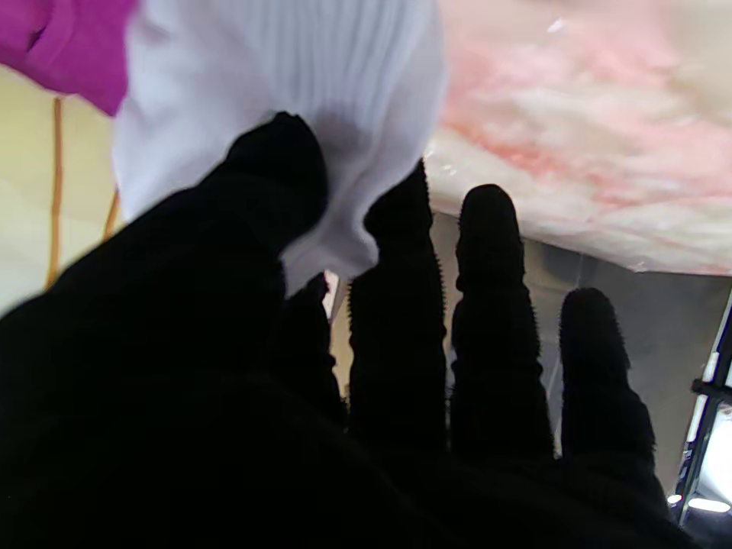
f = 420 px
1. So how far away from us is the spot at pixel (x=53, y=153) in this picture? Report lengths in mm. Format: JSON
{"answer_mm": 569}
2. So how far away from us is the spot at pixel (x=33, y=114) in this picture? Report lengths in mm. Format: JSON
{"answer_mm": 566}
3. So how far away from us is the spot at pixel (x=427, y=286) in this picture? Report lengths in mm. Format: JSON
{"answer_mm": 115}
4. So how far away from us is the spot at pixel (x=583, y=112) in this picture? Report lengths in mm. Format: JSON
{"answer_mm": 158}
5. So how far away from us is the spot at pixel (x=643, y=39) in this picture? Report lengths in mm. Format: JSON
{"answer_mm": 111}
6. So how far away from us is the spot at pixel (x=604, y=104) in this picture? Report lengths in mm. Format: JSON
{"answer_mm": 148}
